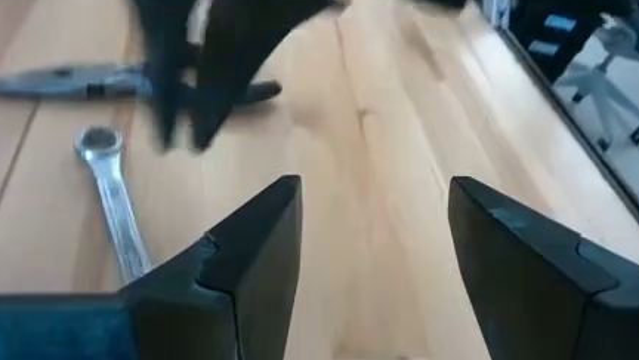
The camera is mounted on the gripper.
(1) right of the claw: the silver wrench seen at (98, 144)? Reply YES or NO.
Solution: NO
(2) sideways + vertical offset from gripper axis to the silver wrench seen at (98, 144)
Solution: left 12.3 cm / down 3.7 cm
